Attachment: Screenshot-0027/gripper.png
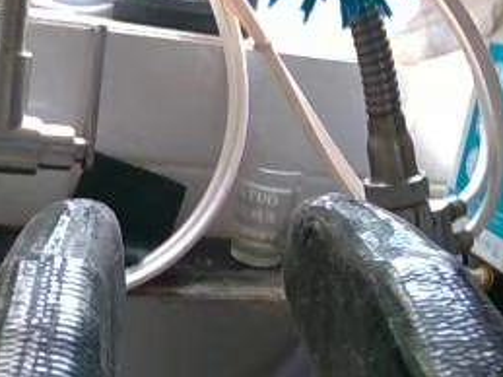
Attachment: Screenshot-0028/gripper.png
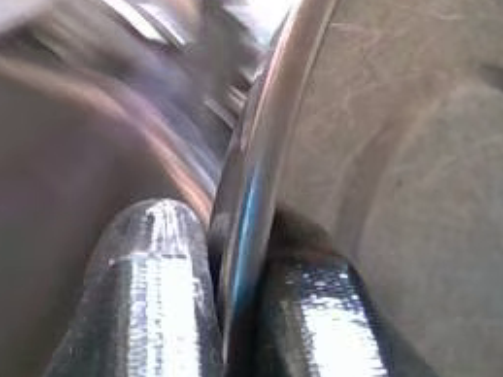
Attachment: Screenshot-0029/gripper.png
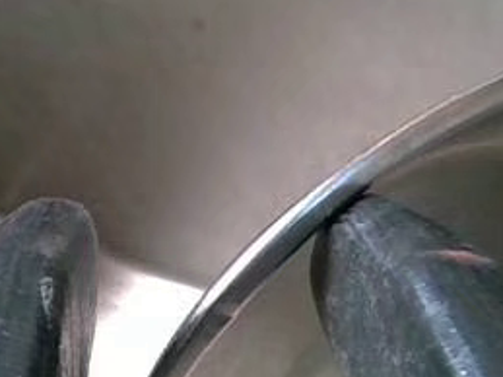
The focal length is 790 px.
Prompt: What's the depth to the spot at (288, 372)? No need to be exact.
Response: It's about 13 cm away.

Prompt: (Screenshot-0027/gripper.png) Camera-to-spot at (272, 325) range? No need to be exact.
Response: Its depth is about 47 cm.

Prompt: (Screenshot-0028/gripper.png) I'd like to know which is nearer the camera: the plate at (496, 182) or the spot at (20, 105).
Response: The closer one is the plate at (496, 182).

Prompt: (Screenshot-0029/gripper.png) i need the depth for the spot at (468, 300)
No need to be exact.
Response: Maybe 7 cm.

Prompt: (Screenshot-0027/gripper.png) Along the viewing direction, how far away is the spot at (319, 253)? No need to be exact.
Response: The camera is 9 cm from the spot at (319, 253).

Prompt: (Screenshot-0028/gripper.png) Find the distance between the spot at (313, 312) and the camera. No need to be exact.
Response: Maybe 7 cm.

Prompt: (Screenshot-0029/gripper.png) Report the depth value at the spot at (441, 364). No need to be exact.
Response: Its depth is about 7 cm.

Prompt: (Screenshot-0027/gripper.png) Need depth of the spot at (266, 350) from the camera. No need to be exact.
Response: Somewhere near 47 cm.

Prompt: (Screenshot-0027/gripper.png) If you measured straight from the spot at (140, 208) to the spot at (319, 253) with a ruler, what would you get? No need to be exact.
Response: They're about 37 cm apart.

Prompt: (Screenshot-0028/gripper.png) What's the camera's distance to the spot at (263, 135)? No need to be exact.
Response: Close to 8 cm.

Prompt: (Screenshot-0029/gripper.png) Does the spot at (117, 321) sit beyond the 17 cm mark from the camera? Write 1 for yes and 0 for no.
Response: 1

